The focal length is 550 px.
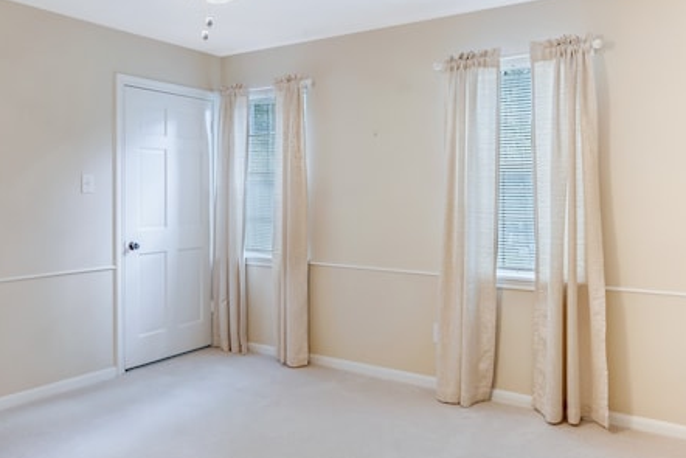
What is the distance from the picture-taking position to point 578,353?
10.0 ft

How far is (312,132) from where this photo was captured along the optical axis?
4.17 metres

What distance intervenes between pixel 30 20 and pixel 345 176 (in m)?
2.24

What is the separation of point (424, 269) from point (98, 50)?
8.92ft

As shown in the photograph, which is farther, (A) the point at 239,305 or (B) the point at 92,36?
(A) the point at 239,305

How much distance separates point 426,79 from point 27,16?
8.35 ft

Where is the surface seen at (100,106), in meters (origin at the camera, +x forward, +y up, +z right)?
(3.91, 0.86, -1.69)

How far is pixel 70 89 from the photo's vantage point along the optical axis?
12.3 ft

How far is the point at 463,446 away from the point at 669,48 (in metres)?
2.36

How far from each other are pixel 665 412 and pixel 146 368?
11.3 feet

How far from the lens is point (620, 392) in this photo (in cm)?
302

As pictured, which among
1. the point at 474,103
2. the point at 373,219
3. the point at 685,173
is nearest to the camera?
the point at 685,173

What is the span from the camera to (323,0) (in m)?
3.28

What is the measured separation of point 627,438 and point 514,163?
1634 millimetres

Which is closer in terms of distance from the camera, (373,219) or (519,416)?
(519,416)

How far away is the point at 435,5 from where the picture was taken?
10.9 feet

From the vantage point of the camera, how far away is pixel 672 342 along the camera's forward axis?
2862 mm

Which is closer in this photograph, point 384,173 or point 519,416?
point 519,416

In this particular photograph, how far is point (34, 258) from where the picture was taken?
3.63m

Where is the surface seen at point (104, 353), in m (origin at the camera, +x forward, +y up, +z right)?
(4.04, -0.86, -1.65)

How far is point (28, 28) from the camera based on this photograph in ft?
11.5

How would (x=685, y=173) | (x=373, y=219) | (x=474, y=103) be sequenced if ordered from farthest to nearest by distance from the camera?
(x=373, y=219), (x=474, y=103), (x=685, y=173)

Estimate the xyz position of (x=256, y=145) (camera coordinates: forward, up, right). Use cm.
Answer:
(453, 70, -70)
